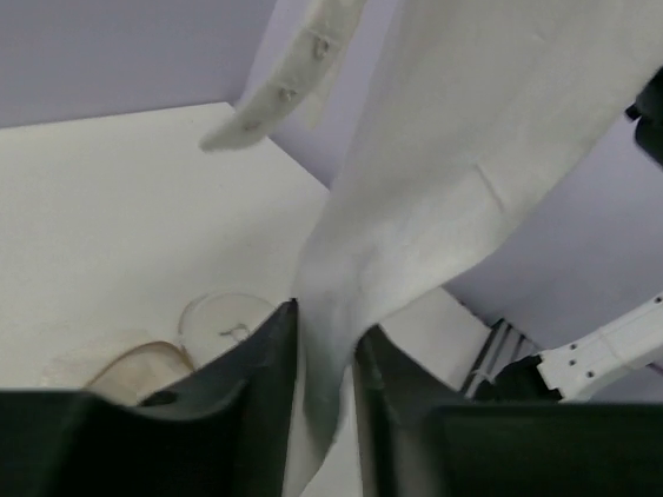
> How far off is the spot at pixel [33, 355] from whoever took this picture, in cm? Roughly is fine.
44 centimetres from the camera.
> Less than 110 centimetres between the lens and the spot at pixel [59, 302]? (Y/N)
Y
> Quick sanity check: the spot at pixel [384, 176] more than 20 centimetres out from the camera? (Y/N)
N
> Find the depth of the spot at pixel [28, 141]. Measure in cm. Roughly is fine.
It's roughly 63 centimetres from the lens.
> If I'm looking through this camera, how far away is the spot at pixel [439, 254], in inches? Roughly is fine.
The depth is 5 inches.
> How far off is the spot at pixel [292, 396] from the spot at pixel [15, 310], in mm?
I'd say 450 millimetres.
